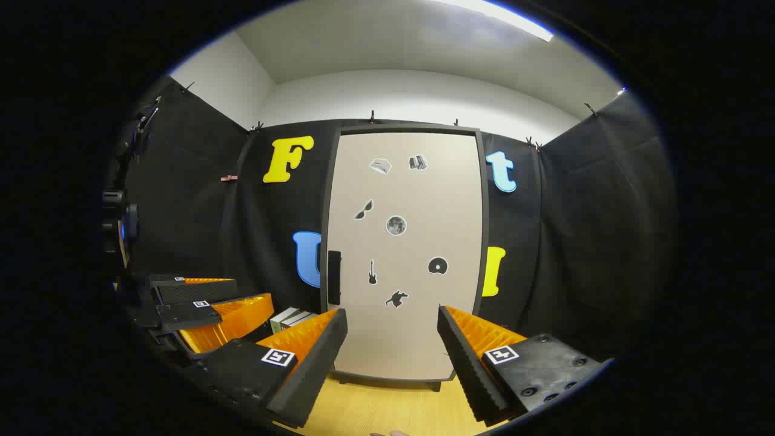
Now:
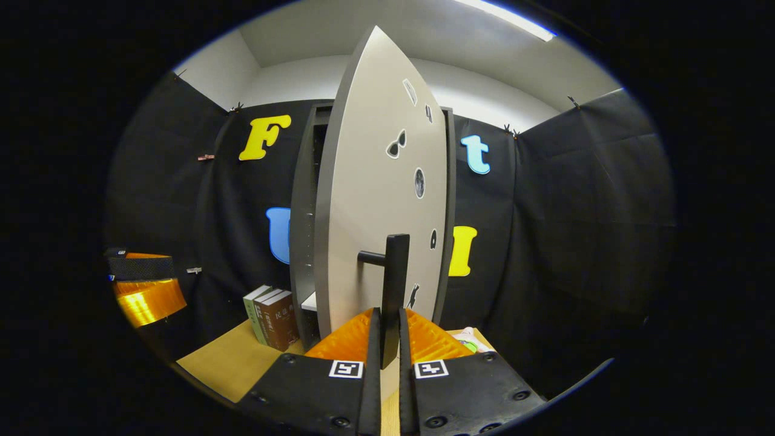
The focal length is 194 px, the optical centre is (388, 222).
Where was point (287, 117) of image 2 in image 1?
[309, 138]
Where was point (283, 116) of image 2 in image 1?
[305, 137]
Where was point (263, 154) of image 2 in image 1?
[287, 176]
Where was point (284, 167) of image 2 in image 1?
[309, 190]
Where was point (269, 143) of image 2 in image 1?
[292, 165]
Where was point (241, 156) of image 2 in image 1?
[265, 178]
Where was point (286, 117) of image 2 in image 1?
[308, 138]
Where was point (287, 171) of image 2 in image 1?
[310, 191]
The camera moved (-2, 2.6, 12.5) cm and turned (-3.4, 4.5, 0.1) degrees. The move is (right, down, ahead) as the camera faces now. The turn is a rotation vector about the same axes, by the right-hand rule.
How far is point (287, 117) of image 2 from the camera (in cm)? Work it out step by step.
Same point in image 1: (309, 138)
Lens distortion: too large to triangulate
Estimated depth ≈ 74.2 cm
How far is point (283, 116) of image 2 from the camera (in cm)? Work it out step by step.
Same point in image 1: (305, 137)
Lens distortion: too large to triangulate
Estimated depth ≈ 73.9 cm
